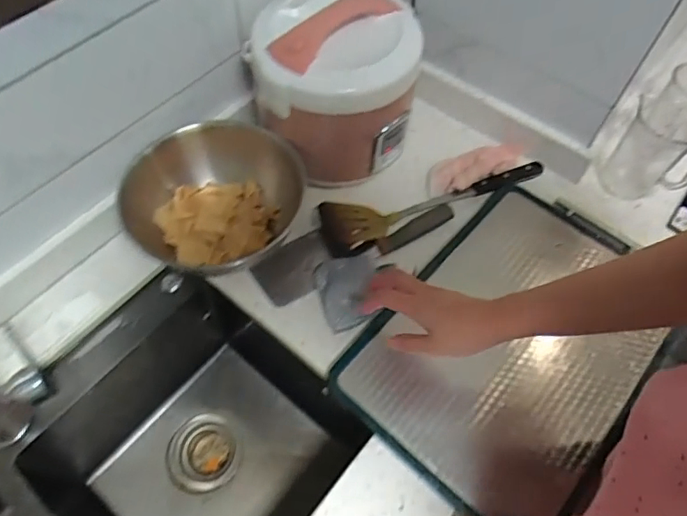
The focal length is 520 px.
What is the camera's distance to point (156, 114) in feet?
2.379

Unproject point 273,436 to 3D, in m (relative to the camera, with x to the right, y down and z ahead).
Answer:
(-0.110, 0.277, 0.821)

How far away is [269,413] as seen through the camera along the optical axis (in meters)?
0.843

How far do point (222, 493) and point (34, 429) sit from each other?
0.914 ft

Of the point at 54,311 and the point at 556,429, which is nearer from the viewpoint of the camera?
the point at 556,429

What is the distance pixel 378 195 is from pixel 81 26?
0.467m

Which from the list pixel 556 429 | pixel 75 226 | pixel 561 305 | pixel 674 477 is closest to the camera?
pixel 674 477

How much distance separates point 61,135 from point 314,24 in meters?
0.361

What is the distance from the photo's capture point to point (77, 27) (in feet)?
1.934

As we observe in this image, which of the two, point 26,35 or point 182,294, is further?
point 182,294

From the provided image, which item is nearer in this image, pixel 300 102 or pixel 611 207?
pixel 300 102

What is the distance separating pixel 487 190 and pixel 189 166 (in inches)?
17.42

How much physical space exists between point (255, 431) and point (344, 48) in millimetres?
576

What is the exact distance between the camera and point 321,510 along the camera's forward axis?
58.6 cm

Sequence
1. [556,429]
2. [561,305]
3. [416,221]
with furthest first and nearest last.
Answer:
[416,221], [556,429], [561,305]

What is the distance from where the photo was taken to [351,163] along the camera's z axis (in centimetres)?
75.4

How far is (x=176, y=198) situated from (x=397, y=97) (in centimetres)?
34.3

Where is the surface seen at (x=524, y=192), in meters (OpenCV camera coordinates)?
(0.271, -0.099, 0.795)

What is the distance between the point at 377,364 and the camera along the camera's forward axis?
645 millimetres

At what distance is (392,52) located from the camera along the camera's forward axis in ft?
2.137

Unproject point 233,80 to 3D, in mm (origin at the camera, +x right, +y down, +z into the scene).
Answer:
(-160, -258, 749)

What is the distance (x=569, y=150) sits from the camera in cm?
78.6

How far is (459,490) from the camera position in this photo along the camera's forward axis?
0.575m
